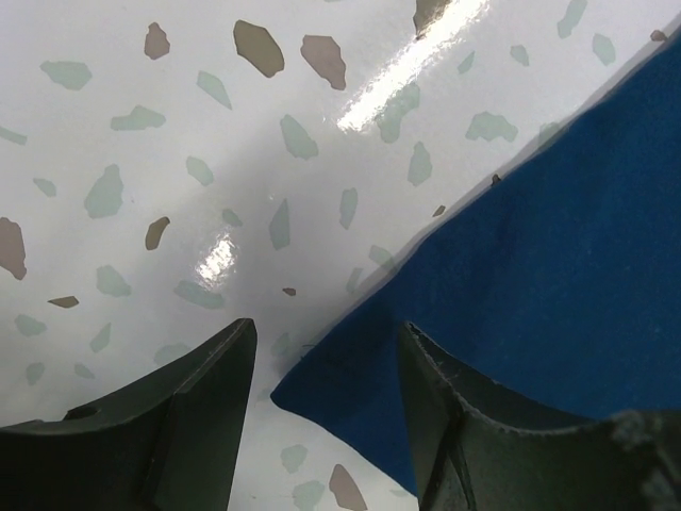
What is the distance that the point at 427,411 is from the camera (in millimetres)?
94

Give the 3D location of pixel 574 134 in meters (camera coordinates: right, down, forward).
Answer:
(0.084, -0.046, 0.153)

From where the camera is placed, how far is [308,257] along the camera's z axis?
0.159m

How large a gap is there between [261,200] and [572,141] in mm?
118

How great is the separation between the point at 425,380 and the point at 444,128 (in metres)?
0.095

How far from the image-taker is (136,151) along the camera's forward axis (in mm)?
146

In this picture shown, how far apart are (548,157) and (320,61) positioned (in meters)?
0.090

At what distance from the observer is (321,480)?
0.182 metres

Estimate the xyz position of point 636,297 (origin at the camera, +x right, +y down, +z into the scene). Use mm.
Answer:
(120, 16, 170)

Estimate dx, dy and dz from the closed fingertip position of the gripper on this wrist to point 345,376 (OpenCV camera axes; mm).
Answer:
(7, 24, 21)

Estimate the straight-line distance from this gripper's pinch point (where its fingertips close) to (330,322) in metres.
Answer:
0.017

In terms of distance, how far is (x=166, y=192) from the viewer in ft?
0.491

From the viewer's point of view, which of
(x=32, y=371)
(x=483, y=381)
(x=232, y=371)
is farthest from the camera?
(x=32, y=371)

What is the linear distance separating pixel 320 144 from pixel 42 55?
97 millimetres

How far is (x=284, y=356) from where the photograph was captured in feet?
0.549

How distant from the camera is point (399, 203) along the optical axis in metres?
0.156

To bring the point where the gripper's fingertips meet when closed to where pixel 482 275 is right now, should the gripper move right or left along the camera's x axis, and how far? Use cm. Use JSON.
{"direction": "right", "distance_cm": 6.1}

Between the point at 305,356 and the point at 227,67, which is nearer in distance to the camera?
the point at 227,67

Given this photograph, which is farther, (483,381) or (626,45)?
(626,45)

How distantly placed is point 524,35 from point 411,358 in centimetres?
11.9

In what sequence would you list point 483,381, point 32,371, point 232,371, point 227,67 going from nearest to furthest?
1. point 483,381
2. point 232,371
3. point 227,67
4. point 32,371

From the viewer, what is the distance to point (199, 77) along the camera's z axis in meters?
0.142

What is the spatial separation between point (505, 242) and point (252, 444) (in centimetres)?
13.4

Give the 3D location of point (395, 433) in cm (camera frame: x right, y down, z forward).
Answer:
(2.1, 7.5, 17.8)

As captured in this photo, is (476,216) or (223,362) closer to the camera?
(223,362)

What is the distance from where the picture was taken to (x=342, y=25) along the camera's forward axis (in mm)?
141

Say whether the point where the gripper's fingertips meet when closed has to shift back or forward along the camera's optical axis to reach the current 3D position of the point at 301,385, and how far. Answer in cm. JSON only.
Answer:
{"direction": "forward", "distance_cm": 2.1}
